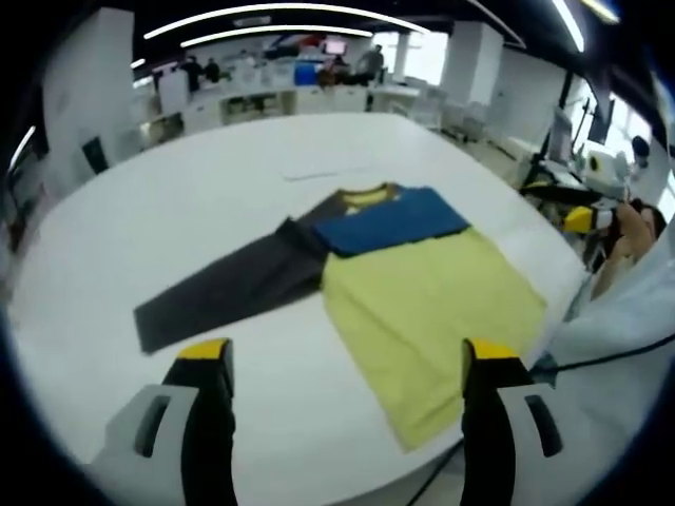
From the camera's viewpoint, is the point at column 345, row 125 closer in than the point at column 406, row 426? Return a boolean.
False

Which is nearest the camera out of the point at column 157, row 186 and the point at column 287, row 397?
point at column 287, row 397

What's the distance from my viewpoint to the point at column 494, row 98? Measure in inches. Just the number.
124.6

